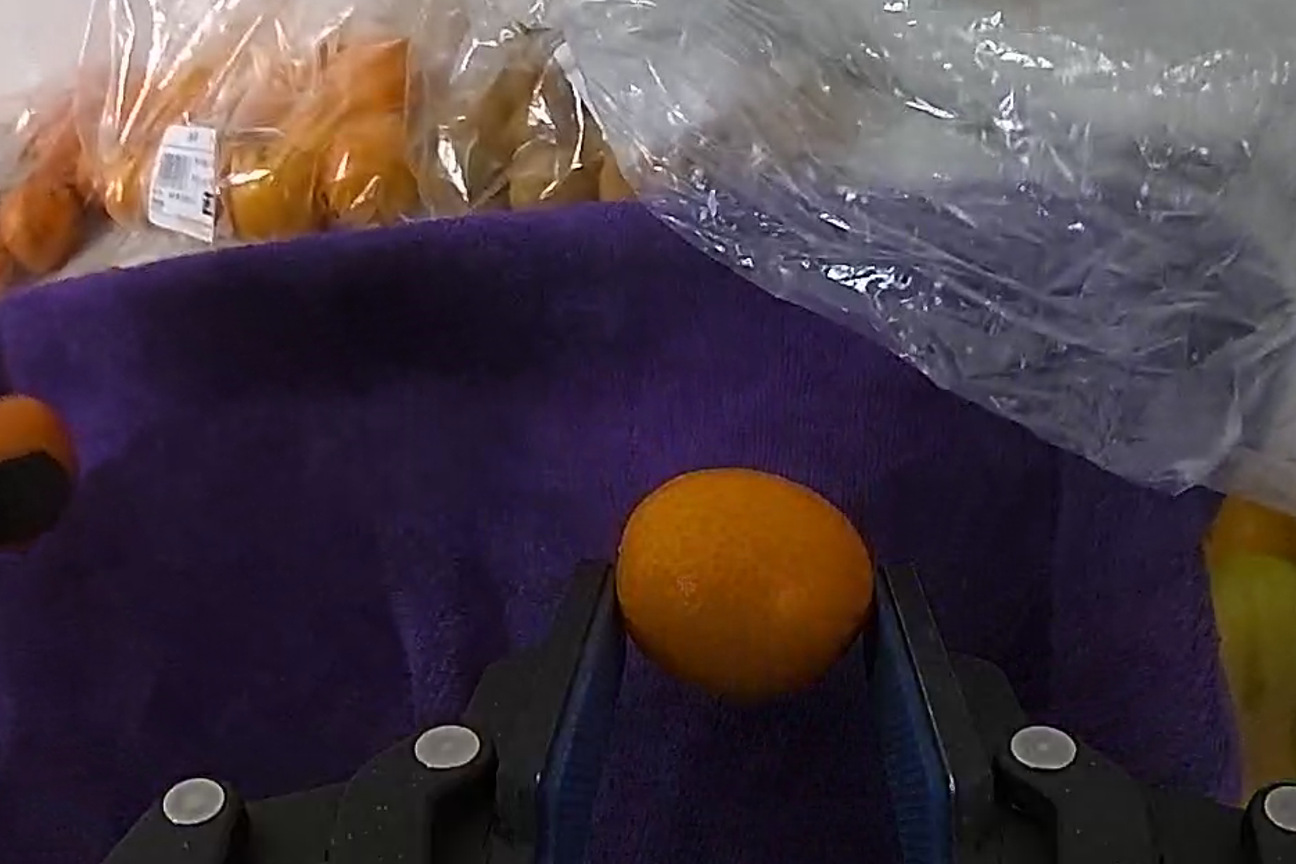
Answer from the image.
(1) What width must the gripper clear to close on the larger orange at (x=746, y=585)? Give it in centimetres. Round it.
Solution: 3
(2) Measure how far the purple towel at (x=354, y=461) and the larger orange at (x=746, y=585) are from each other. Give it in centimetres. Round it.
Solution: 11
